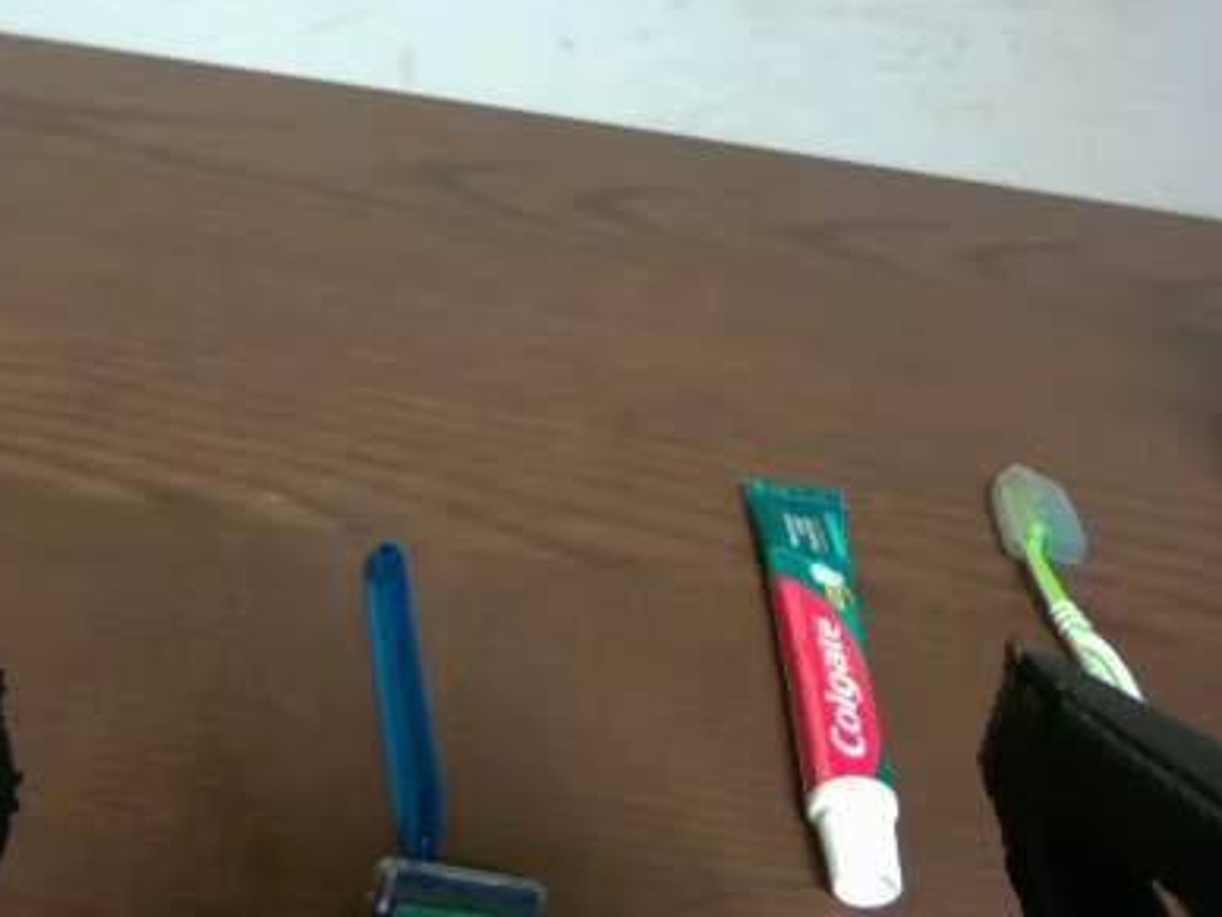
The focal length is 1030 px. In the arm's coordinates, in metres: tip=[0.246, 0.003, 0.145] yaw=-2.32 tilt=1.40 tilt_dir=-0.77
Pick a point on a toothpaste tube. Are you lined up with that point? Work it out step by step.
Toothpaste tube: at (798, 512)
Spot straight below the gripper: below the picture
Error right in the picture ≈ 0.130 m
Error up in the picture ≈ 0.188 m
Picture right, in the arm's axes = (cos(yaw), sin(yaw)) = (cos(-2.32), sin(-2.32)) = (-0.681, -0.732)
Picture up, in the arm's axes = (-sin(yaw), cos(yaw)) = (0.732, -0.681)
Move = error right × picture right + error up × picture up = 0.130 × (-0.681, -0.732) + 0.188 × (0.732, -0.681) = (0.049, -0.223) m
Goal = tip + move = (0.246, 0.003) + (0.049, -0.223) = (0.295, -0.220) m
Length of the move = √(0.049² + (-0.223)²) = 0.228 m
Lined up (within 0.02 m)? 0.228 ≥ 0.02, so no
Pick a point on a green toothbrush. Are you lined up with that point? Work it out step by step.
Green toothbrush: at (1044, 534)
Spot straight below the gripper: below the picture
Error right in the picture ≈ 0.217 m
Error up in the picture ≈ 0.188 m
Picture right, in the arm's axes = (cos(yaw), sin(yaw)) = (cos(-2.32), sin(-2.32)) = (-0.681, -0.732)
Picture up, in the arm's axes = (-sin(yaw), cos(yaw)) = (0.732, -0.681)
Move = error right × picture right + error up × picture up = 0.217 × (-0.681, -0.732) + 0.188 × (0.732, -0.681) = (-0.010, -0.287) m
Goal = tip + move = (0.246, 0.003) + (-0.010, -0.287) = (0.236, -0.284) m
Length of the move = √((-0.010)² + (-0.287)²) = 0.287 m
Lined up (within 0.02 m)? 0.287 ≥ 0.02, so no
